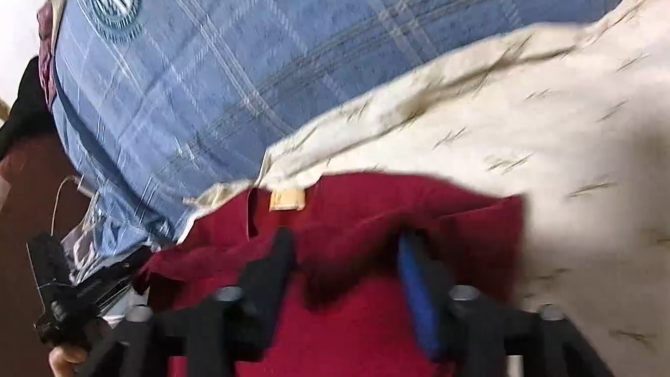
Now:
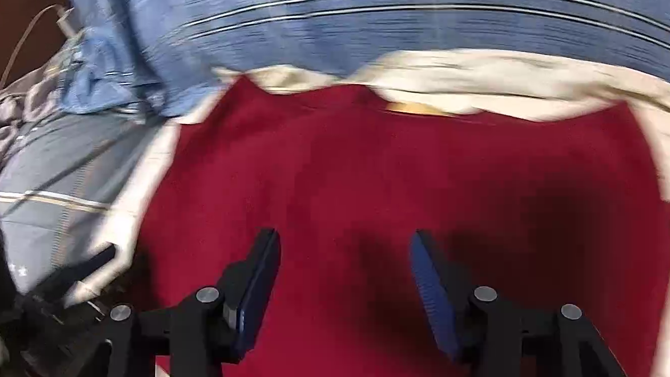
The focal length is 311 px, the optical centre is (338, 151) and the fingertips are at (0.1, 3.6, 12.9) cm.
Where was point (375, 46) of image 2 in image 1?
[253, 152]
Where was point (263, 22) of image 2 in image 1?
[188, 162]
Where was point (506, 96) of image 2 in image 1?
[343, 151]
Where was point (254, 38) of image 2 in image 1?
[190, 173]
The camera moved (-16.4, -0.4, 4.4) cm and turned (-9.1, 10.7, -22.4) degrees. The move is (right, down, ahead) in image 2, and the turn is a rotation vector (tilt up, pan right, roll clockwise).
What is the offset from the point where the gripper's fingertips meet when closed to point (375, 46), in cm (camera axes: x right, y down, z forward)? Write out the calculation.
Same point in image 1: (253, 152)
Lens distortion: small
Without the rotation = (253, 152) rotated by (9.1, -10.7, 22.4) degrees = (202, 54)
Parallax in x = 202 - 375 = -173 px
Pixels from centre = 202 - 338 = -136 px
Depth = (focal length · move right - pixels from centre · move ahead) / parallax = (311 · (-16.4) - (-136) · 4.4) / (-173) = (-5100.4 - (-598.4)) / (-173) = -4502 / (-173) = 26.0 cm
Right of the camera ≈ 3.2 cm
Down from the camera ≈ -9.2 cm
From the fingertips = (right, down, depth) - fingertips = (3.2, -9.2, 26.0) - (0.1, 3.6, 12.9) = (3.1, -12.8, 13.1) cm
Between the fingers? no
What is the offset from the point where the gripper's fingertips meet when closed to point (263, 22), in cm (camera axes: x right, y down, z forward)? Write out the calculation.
Same point in image 1: (188, 162)
Lens distortion: too large to triangulate
Estimated depth ≈ 27.9 cm
Right of the camera ≈ -7.4 cm
Down from the camera ≈ -12.6 cm
From the fingertips = (right, down, depth) - fingertips = (-7.4, -12.6, 27.9) - (0.1, 3.6, 12.9) = (-7.5, -16.2, 15.0) cm
Between the fingers? no
